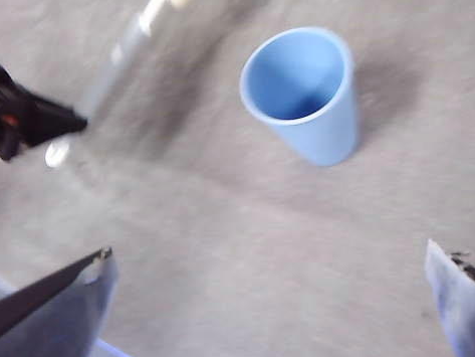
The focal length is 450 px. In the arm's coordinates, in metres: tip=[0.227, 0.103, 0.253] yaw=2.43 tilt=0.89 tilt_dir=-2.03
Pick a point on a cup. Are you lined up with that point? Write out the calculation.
Cup: pixel (298, 75)
Where the gripper would land, going straight down: (368, 353)
Error right in the picture ≈ -0.031 m
Error up in the picture ≈ 0.211 m
Picture right, in the arm's axes = (cos(yaw), sin(yaw)) = (cos(2.43), sin(2.43)) = (-0.757, 0.653)
Picture up, in the arm's axes = (-sin(yaw), cos(yaw)) = (-0.653, -0.757)
Move = error right · picture right + error up · picture up = -0.031 · (-0.757, 0.653) + 0.211 · (-0.653, -0.757) = (-0.114, -0.180) m
Goal = tip + move = (0.227, 0.103) + (-0.114, -0.180) = (0.113, -0.077) m
Distance to move = √((-0.114)² + (-0.180)²) = 0.213 m
Lined up (within 0.02 m)? 0.213 ≥ 0.02, so no
